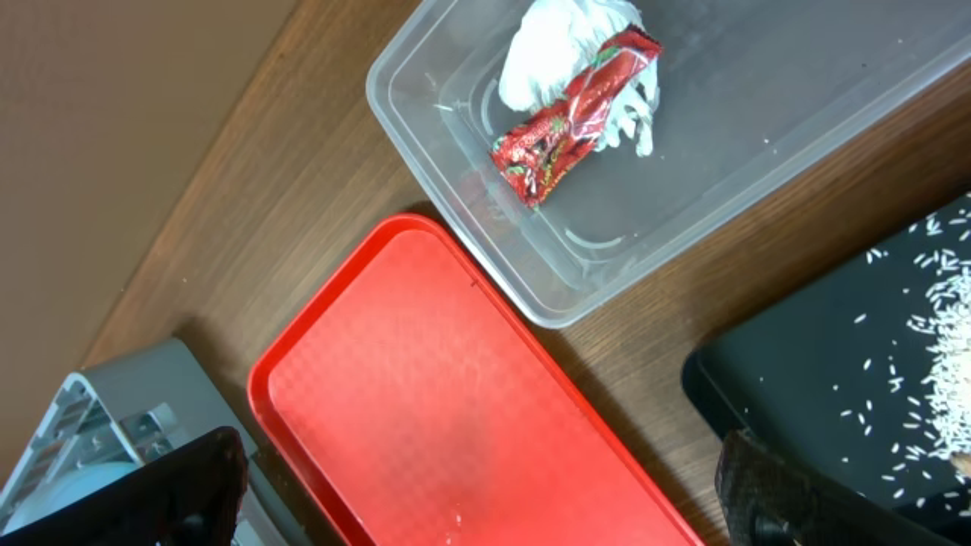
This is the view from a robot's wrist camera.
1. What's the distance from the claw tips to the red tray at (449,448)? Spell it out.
three hundred fifty-six millimetres
